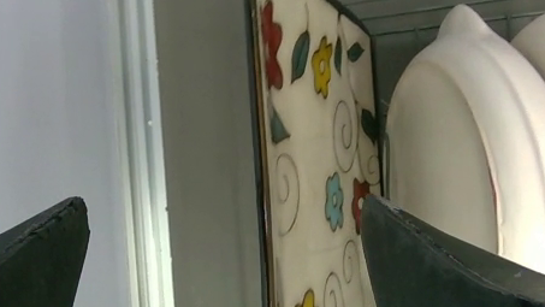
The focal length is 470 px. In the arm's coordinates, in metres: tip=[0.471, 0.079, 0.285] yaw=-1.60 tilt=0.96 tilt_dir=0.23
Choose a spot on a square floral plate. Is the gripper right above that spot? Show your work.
Square floral plate: at (315, 122)
Spot straight below the gripper: (264, 199)
Error right in the picture ≈ 0.010 m
Error up in the picture ≈ 0.037 m
Picture right, in the arm's axes = (cos(yaw), sin(yaw)) = (cos(-1.60), sin(-1.60)) = (-0.029, -1.000)
Picture up, in the arm's axes = (-sin(yaw), cos(yaw)) = (1.000, -0.029)
Move = error right × picture right + error up × picture up = 0.010 × (-0.029, -1.000) + 0.037 × (1.000, -0.029) = (0.037, -0.011) m
Goal = tip + move = (0.471, 0.079) + (0.037, -0.011) = (0.508, 0.068) m
Length of the move = √(0.037² + (-0.011)²) = 0.039 m
Lined up (within 0.02 m)? 0.039 ≥ 0.02, so no
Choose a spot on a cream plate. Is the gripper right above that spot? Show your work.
Cream plate: at (484, 165)
Spot straight below the gripper: (264, 199)
Error right in the picture ≈ 0.088 m
Error up in the picture ≈ 0.013 m
Picture right, in the arm's axes = (cos(yaw), sin(yaw)) = (cos(-1.60), sin(-1.60)) = (-0.029, -1.000)
Picture up, in the arm's axes = (-sin(yaw), cos(yaw)) = (1.000, -0.029)
Move = error right × picture right + error up × picture up = 0.088 × (-0.029, -1.000) + 0.013 × (1.000, -0.029) = (0.010, -0.088) m
Goal = tip + move = (0.471, 0.079) + (0.010, -0.088) = (0.481, -0.009) m
Length of the move = √(0.010² + (-0.088)²) = 0.089 m
Lined up (within 0.02 m)? 0.089 ≥ 0.02, so no
